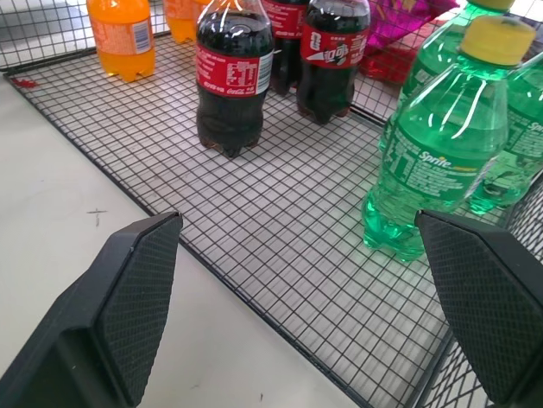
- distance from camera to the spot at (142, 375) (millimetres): 70
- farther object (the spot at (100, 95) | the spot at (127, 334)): spot at (100, 95)
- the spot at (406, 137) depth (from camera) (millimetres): 202
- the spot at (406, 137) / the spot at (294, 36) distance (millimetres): 203
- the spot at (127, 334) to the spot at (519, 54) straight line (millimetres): 201
